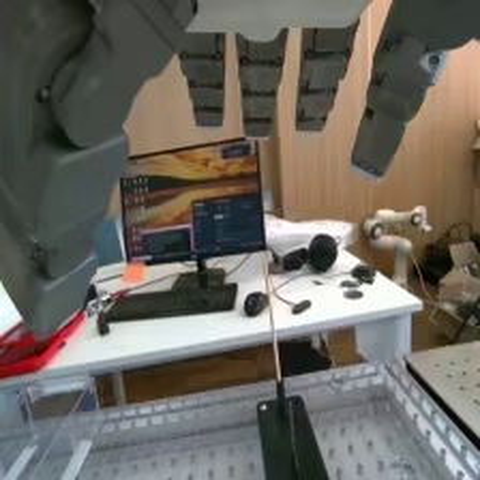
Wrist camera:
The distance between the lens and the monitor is 1.11 m.
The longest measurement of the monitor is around 0.53 m.
